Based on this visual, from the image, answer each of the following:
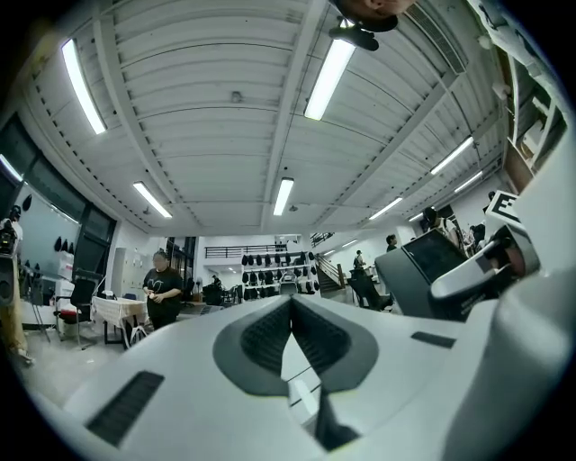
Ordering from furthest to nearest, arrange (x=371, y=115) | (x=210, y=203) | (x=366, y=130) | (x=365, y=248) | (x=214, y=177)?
(x=365, y=248), (x=210, y=203), (x=214, y=177), (x=366, y=130), (x=371, y=115)

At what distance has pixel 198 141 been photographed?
149.7cm

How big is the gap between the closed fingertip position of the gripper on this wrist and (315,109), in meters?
1.65

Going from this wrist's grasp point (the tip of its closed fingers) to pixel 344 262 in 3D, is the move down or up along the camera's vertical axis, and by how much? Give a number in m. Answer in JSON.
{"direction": "down", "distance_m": 1.551}

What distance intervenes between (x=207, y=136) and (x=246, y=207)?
196.4 centimetres

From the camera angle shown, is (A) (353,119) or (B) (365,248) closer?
(A) (353,119)

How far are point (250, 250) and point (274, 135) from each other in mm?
5122

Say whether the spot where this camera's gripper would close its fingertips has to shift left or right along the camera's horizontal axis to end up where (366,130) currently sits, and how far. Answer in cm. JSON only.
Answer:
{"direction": "right", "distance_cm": 118.1}

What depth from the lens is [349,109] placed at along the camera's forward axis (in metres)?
1.36

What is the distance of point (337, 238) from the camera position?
5767 mm

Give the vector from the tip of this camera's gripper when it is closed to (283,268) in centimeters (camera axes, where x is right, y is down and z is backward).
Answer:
(-15.8, 97.4, -339.3)

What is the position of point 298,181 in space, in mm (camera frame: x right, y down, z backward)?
(176, -984, -2663)

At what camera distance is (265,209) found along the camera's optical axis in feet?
10.45

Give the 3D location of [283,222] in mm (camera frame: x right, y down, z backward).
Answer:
(-185, -229, -4410)

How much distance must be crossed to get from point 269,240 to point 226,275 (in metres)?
2.54

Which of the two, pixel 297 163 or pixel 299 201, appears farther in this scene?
pixel 299 201

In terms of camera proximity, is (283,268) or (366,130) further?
(283,268)

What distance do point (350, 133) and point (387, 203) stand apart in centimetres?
344.1

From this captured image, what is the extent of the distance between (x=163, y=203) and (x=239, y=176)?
2.00 m

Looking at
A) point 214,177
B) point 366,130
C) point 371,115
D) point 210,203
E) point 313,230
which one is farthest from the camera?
point 313,230

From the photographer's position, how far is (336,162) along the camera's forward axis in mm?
2277

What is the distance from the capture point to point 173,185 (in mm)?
2082

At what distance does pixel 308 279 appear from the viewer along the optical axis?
3671mm

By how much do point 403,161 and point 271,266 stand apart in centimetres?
407.7

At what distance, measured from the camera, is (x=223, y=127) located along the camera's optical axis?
55.67 inches

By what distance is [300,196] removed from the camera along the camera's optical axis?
124.90 inches

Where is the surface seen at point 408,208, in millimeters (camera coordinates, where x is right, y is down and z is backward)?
(4985, -904, -4632)
